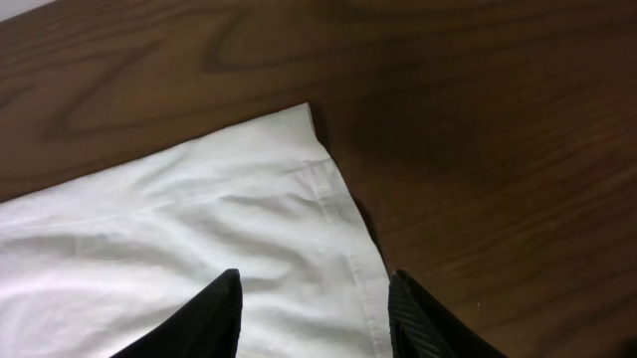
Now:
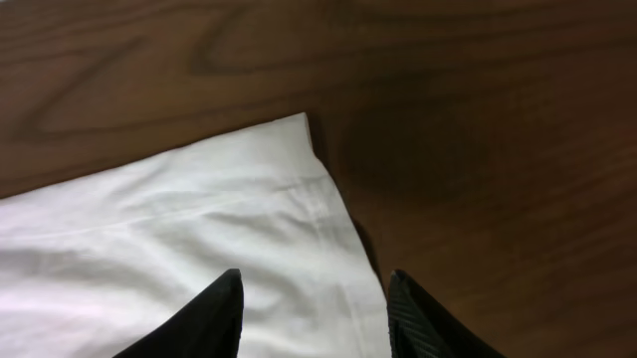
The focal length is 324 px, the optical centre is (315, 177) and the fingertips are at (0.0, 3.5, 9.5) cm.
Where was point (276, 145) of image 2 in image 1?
[283, 133]
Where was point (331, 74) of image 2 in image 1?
[331, 67]
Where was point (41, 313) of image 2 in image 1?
[78, 291]
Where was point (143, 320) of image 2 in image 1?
[170, 293]
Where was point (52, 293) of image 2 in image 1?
[87, 273]
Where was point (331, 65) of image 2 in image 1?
[330, 59]
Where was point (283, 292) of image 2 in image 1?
[293, 263]
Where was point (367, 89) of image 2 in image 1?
[363, 79]
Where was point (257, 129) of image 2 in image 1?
[265, 119]
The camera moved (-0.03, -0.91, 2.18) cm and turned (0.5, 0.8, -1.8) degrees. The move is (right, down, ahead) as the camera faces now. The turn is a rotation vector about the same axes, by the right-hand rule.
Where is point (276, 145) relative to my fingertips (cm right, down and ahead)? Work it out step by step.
In image 1: (283, 133)
Lens distortion: small
Without the rotation = (283, 133) rotated by (-0.5, -0.8, 1.8) degrees = (280, 135)
Shift in y = 135 - 145 = -10 px
Pixels from centre = 135 - 177 = -42 px
Depth = (focal length · move down - pixels from centre · move ahead) / shift = (324 · (-0.91) - (-42) · 2.18) / (-10) = (-294.84 - (-91.56)) / (-10) = -203.28 / (-10) = 20.3 cm
Right of the camera = (x - centre x) · depth / focal length = (276 - 315) · 20.3 / 324 = -2.4 cm
Down from the camera = (y - centre y) · depth / focal length = (145 - 177) · 20.3 / 324 = -2.0 cm
From the fingertips = (right, down, depth) - fingertips = (-2.4, -2.0, 20.3) - (0.0, 3.5, 9.5) = (-2.4, -5.5, 10.8) cm
Between the fingers? no
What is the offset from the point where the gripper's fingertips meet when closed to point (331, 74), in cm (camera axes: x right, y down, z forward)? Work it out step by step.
In image 1: (331, 67)
Lens distortion: small
Without the rotation = (331, 67) rotated by (-0.5, -0.8, 1.8) degrees = (330, 71)
Shift in y = 71 - 74 = -3 px, too small to triangulate
Depth ≈ 19.3 cm
Right of the camera = (x - centre x) · depth / focal length = (331 - 315) · 19.3 / 324 = 1.0 cm
Down from the camera = (y - centre y) · depth / focal length = (74 - 177) · 19.3 / 324 = -6.1 cm
From the fingertips = (right, down, depth) - fingertips = (1.0, -6.1, 19.3) - (0.0, 3.5, 9.5) = (1.0, -9.6, 9.8) cm
Between the fingers? no
